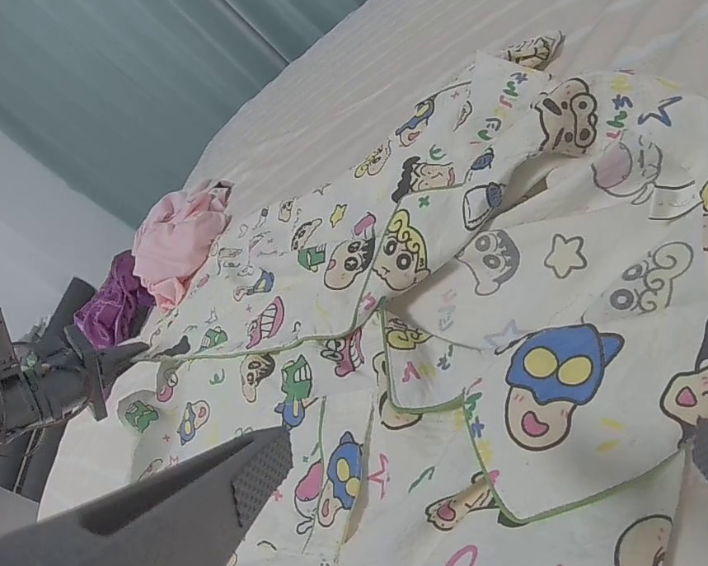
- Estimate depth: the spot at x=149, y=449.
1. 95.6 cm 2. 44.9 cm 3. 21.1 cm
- 2
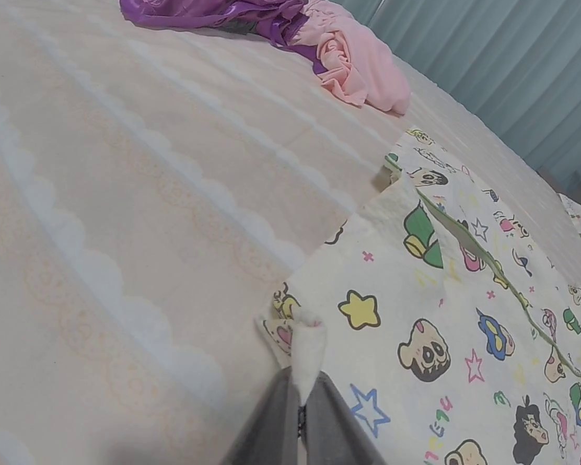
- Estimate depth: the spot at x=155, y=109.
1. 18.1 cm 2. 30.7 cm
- 1
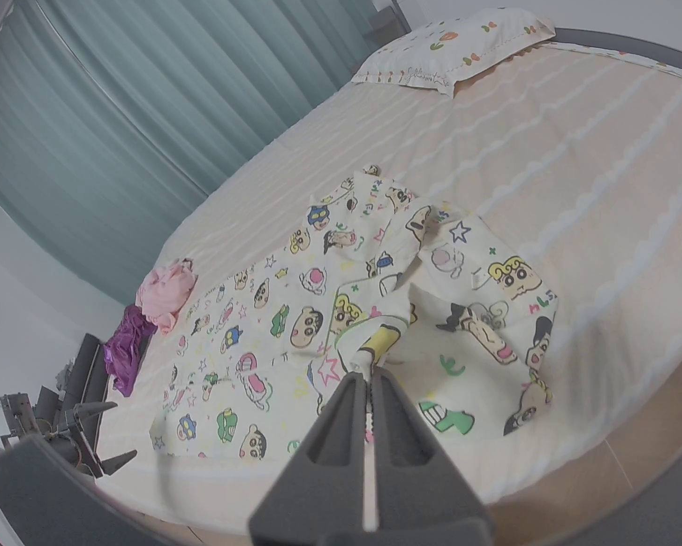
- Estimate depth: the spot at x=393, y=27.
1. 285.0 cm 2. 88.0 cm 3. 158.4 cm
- 2
